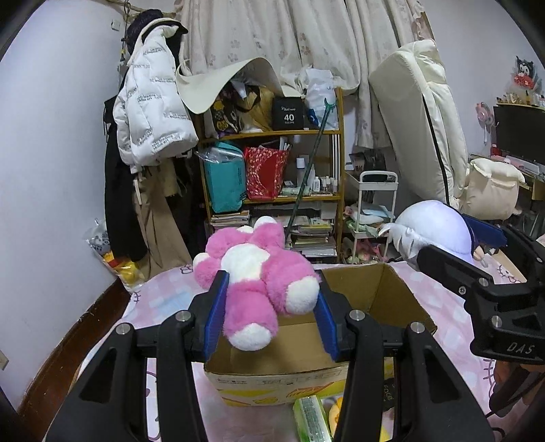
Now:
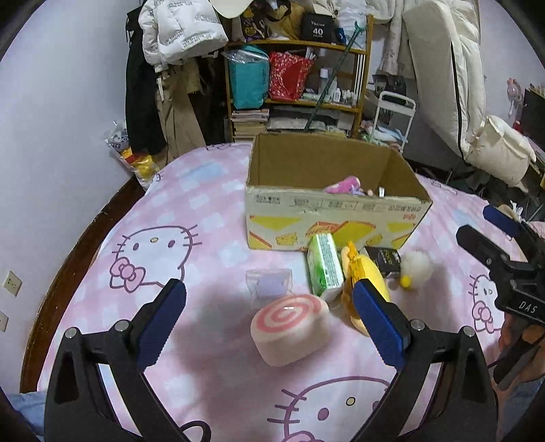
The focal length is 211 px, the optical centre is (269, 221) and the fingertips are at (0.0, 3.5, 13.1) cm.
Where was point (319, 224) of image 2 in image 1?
[300, 390]
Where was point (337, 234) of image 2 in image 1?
[322, 392]
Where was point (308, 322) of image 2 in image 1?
out of view
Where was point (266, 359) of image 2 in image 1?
out of view
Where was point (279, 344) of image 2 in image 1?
out of view
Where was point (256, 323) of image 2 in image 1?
out of view
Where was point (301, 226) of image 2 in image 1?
[279, 393]
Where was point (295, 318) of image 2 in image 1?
out of view
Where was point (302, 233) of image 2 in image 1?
[282, 396]
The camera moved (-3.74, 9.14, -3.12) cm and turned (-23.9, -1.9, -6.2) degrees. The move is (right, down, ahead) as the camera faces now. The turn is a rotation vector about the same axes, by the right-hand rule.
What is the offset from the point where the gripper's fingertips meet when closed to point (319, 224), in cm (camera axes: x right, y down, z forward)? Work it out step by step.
Match in image 1: (300, 390)
Lens distortion: too large to triangulate
Depth by eye: about 24.9 cm
Right of the camera = (x - centre x) * depth / focal length = (319 - 269) * 24.9 / 211 = 5.9 cm
Down from the camera = (y - centre y) * depth / focal length = (224 - 221) * 24.9 / 211 = 0.4 cm
From the fingertips = (right, down, depth) - fingertips = (5.9, 0.4, 24.9) - (0.0, 3.5, 13.1) = (5.9, -3.1, 11.8) cm
If I closed now, would that point be between the fingertips? no
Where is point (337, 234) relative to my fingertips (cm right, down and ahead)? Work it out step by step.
Match in image 1: (322, 392)
Lens distortion: too large to triangulate
Depth by eye: about 26.4 cm
Right of the camera: about 8.8 cm
Down from the camera: about 1.7 cm
From the fingertips = (right, down, depth) - fingertips = (8.8, 1.7, 26.4) - (0.0, 3.5, 13.1) = (8.8, -1.8, 13.3) cm
If I closed now, would that point be between the fingertips? no
